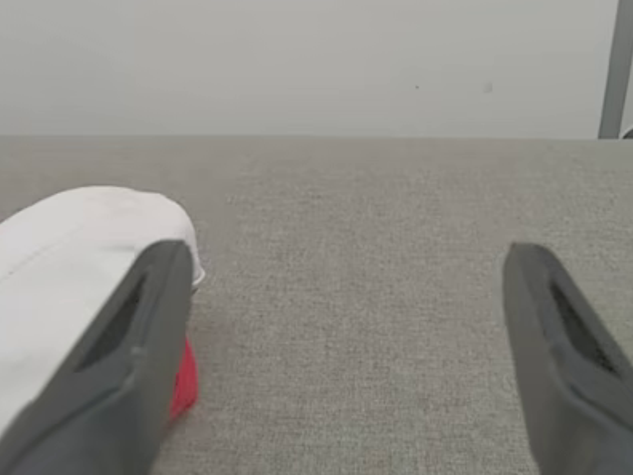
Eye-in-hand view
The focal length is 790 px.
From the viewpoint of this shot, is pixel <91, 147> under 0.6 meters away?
Yep
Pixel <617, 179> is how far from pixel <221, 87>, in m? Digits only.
0.394
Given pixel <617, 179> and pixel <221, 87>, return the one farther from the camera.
pixel <221, 87>
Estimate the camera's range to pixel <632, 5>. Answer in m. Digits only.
0.632
